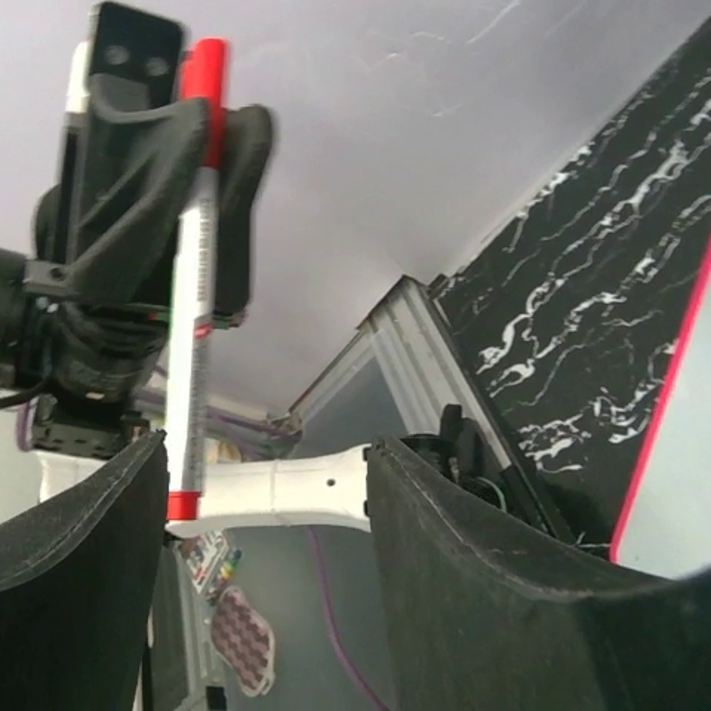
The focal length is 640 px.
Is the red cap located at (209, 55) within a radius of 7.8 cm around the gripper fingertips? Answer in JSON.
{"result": false}
